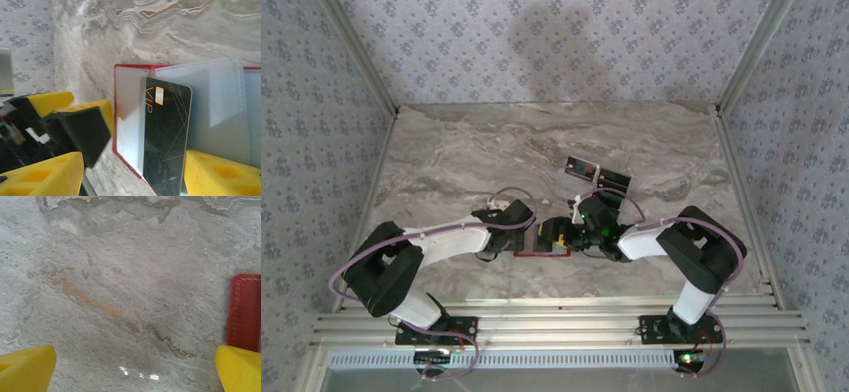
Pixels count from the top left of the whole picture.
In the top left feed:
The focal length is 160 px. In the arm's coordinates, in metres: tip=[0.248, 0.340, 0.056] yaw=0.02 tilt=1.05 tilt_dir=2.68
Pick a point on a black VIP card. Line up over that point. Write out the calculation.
Black VIP card: pixel (167, 135)
Where the gripper would land: (164, 149)
Gap right in the picture ≈ 0.003 m
Gap up in the picture ≈ 0.010 m
Picture right, in the arm's axes = (cos(yaw), sin(yaw)) = (cos(0.02), sin(0.02)) = (1.000, 0.020)
Picture up, in the arm's axes = (-sin(yaw), cos(yaw)) = (-0.020, 1.000)
Move = gap right · picture right + gap up · picture up = 0.003 · (1.000, 0.020) + 0.010 · (-0.020, 1.000) = (0.003, 0.010) m
Goal = tip + move = (0.248, 0.340) + (0.003, 0.010) = (0.251, 0.350) m
Distance to move = √(0.003² + 0.010²) = 0.010 m
Lined up already (within 0.02 m)? 0.010 < 0.02, so yes
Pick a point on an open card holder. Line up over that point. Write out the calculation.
Open card holder: pixel (220, 94)
Where the gripper would land: (164, 149)
Gap right in the picture ≈ 0.034 m
Gap up in the picture ≈ 0.036 m
Picture right, in the arm's axes = (cos(yaw), sin(yaw)) = (cos(0.02), sin(0.02)) = (1.000, 0.020)
Picture up, in the arm's axes = (-sin(yaw), cos(yaw)) = (-0.020, 1.000)
Move = gap right · picture right + gap up · picture up = 0.034 · (1.000, 0.020) + 0.036 · (-0.020, 1.000) = (0.033, 0.037) m
Goal = tip + move = (0.248, 0.340) + (0.033, 0.037) = (0.281, 0.377) m
Distance to move = √(0.033² + 0.037²) = 0.050 m
Lined up already (within 0.02 m)? 0.050 ≥ 0.02, so no
